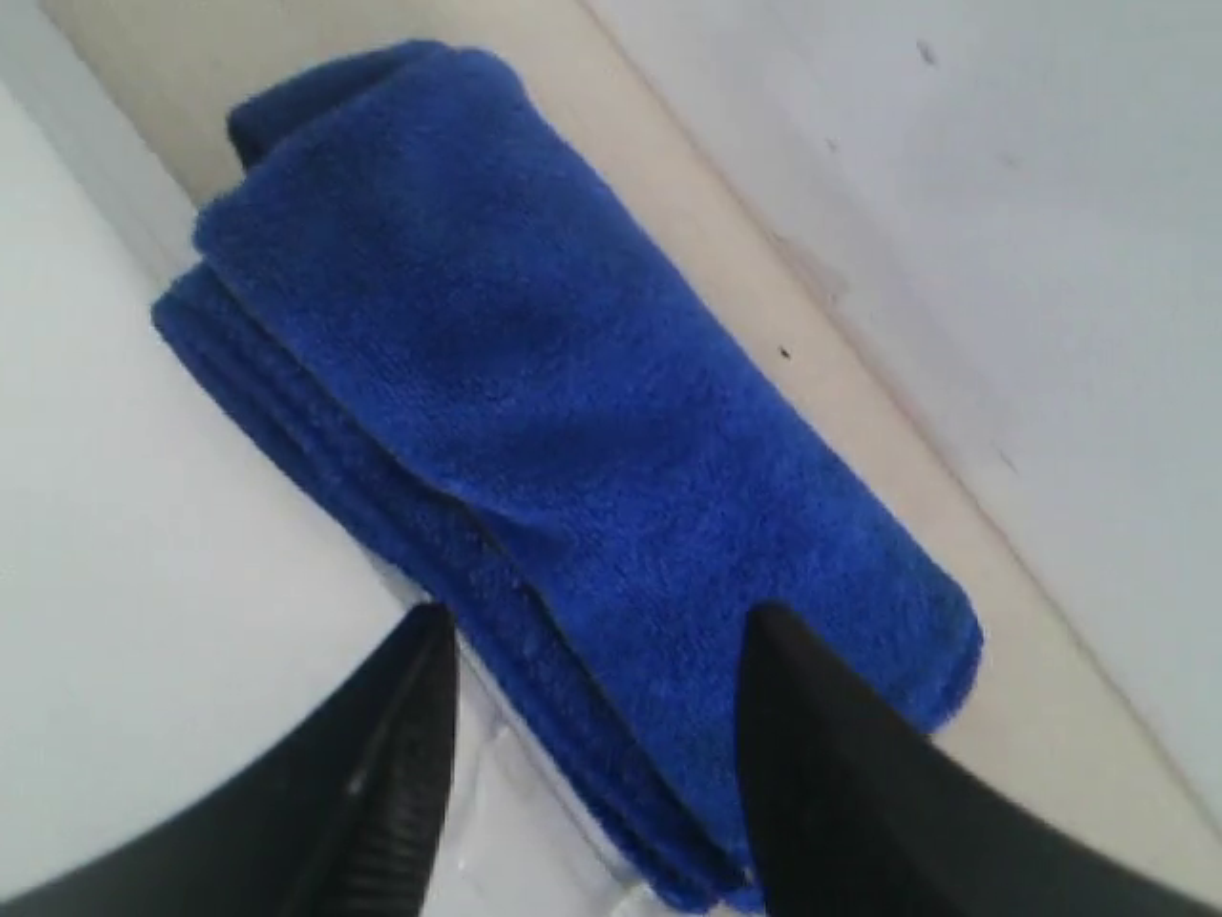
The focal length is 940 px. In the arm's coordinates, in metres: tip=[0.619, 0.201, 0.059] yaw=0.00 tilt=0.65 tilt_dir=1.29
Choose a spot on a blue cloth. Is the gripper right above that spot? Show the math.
Blue cloth: pixel (426, 310)
Where the gripper would land: (546, 671)
Offset right in the picture ≈ -0.025 m
Offset up in the picture ≈ 0.058 m
Picture right, in the arm's axes = (cos(yaw), sin(yaw)) = (cos(0.00), sin(0.00)) = (1.000, 0.000)
Picture up, in the arm's axes = (-sin(yaw), cos(yaw)) = (0.000, 1.000)
Move = offset right · picture right + offset up · picture up = -0.025 · (1.000, 0.000) + 0.058 · (0.000, 1.000) = (-0.025, 0.058) m
Target = tip + move = (0.619, 0.201) + (-0.025, 0.058) = (0.594, 0.259) m
Length of the move = √((-0.025)² + 0.058²) = 0.063 m
Lined up (within 0.02 m)? 0.063 ≥ 0.02, so no
